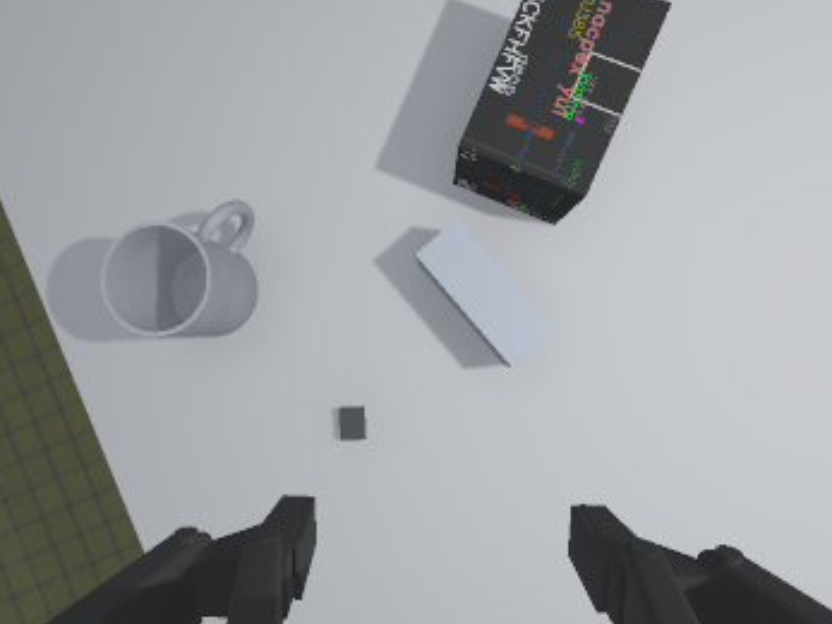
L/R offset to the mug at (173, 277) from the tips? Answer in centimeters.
Roughly 19.7 centimeters left for the mug at (173, 277).

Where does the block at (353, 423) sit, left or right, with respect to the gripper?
I'd say left.

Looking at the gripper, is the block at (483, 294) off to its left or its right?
Right, no doubt.

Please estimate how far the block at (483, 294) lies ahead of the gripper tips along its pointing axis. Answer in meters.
Estimated 0.295 meters.

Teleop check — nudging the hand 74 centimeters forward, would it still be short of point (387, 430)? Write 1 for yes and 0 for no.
0

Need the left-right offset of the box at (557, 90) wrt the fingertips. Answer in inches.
Should be 3.4 inches right.

